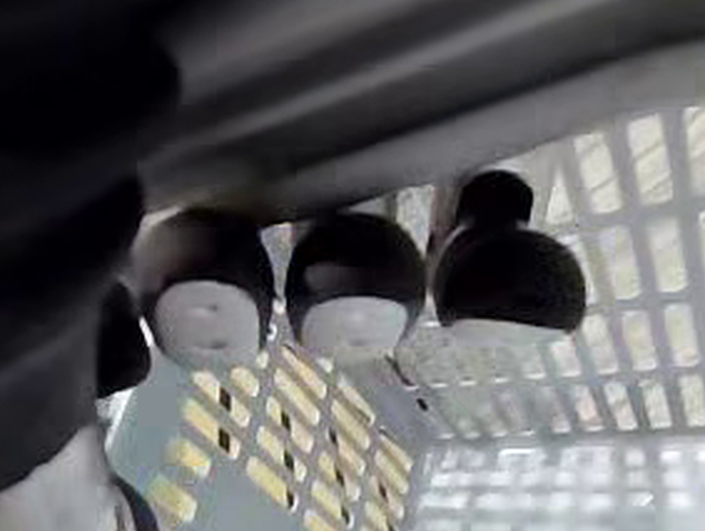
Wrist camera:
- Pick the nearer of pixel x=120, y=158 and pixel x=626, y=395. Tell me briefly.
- Pixel x=120, y=158, it seems.
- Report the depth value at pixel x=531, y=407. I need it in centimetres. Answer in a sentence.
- Pixel x=531, y=407 sits about 34.5 centimeters away.
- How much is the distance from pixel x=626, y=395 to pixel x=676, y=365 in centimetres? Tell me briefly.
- Somewhere around 2.5 centimeters.
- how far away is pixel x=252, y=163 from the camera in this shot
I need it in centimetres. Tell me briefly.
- 8.5 centimeters or so.
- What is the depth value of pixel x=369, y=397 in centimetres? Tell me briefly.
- Approximately 33.4 centimeters.
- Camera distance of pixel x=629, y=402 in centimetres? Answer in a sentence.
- I'd estimate 33.2 centimeters.
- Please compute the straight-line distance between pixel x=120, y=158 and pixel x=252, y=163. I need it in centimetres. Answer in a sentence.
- They're about 2.7 centimeters apart.
